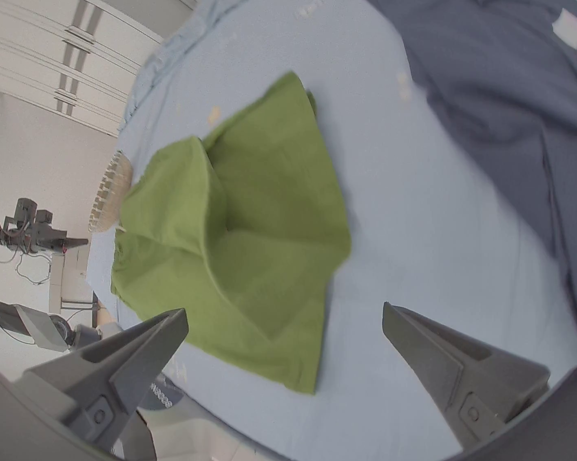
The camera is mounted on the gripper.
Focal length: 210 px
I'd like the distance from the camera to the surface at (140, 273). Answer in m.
Around 0.302 metres.
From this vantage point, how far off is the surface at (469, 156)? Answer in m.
About 0.112 metres.
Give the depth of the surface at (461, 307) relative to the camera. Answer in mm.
About 107 millimetres.
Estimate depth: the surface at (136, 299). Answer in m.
I'd say 0.268 metres.
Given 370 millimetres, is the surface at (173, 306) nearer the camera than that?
Yep
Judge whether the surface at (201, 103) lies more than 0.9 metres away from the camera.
Nope
